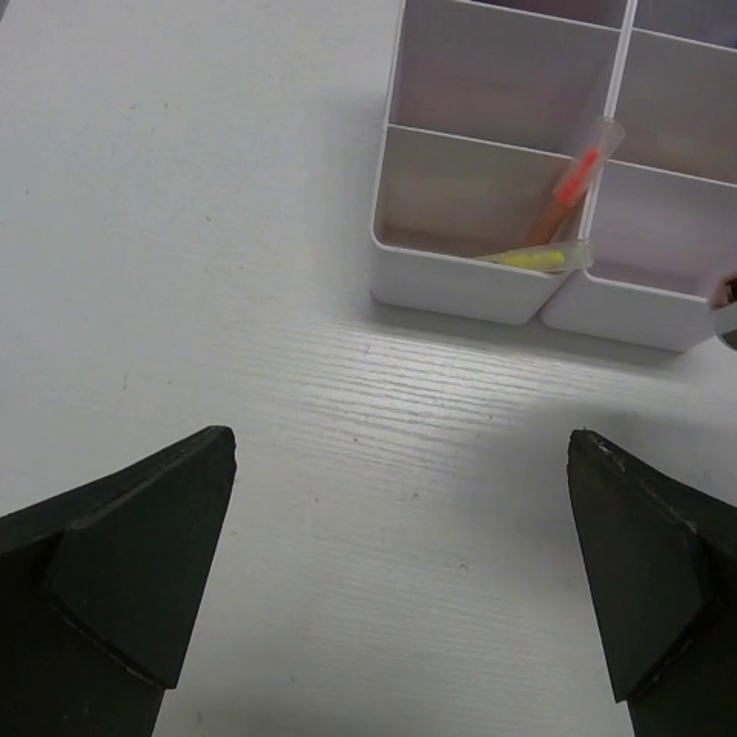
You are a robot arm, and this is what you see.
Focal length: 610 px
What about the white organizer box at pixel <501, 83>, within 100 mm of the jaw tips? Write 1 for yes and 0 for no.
0

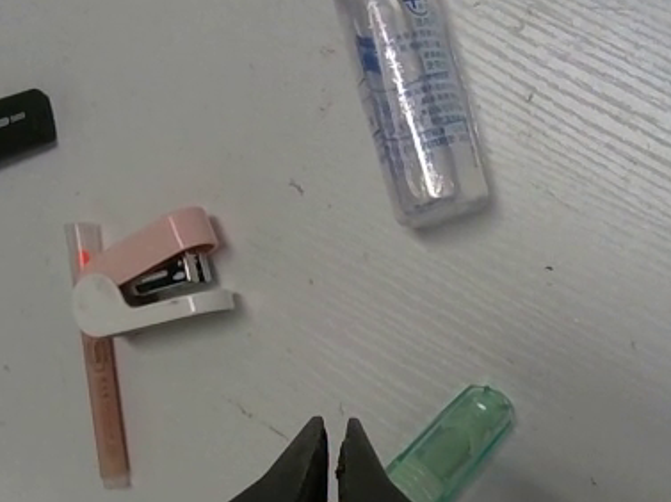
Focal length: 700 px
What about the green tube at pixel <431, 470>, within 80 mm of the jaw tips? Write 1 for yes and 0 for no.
0

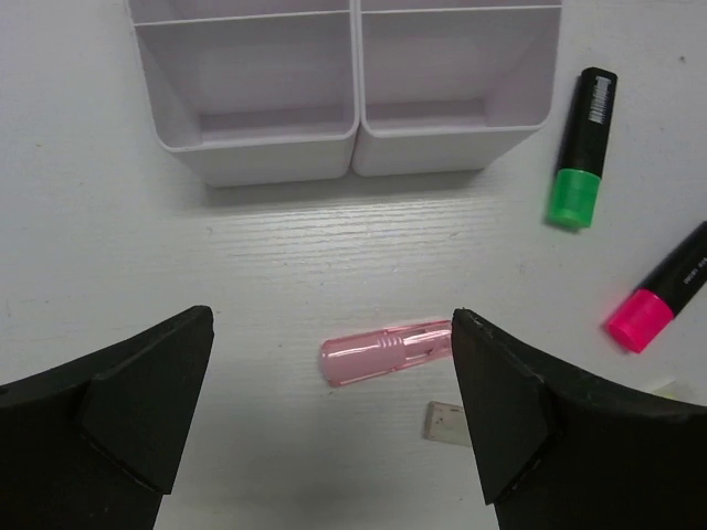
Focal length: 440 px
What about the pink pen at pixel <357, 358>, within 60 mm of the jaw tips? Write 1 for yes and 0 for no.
0

